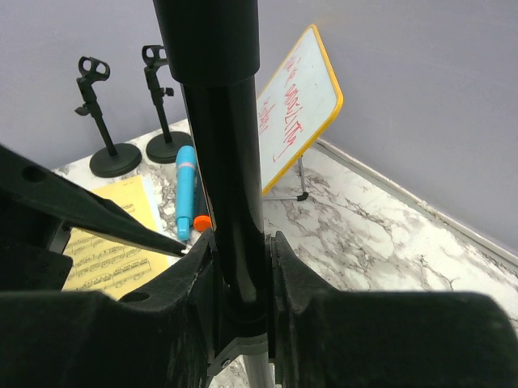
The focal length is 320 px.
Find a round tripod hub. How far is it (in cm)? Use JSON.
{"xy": [105, 166], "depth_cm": 68.3}
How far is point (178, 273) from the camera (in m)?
0.092
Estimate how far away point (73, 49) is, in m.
0.655
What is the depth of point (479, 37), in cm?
39.1
